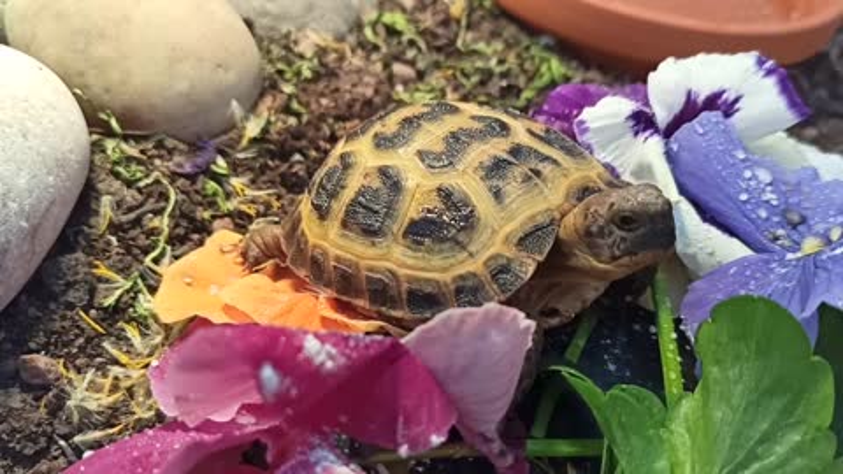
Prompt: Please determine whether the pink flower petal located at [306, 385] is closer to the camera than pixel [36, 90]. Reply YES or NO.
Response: YES

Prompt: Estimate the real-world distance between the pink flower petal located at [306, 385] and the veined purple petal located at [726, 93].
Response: 11.6 cm

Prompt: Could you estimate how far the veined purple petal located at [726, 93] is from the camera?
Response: 41.2 cm

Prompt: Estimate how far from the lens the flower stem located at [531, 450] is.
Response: 37.6 cm

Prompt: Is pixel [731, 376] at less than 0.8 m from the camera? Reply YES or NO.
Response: YES

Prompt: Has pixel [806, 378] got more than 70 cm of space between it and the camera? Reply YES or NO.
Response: NO

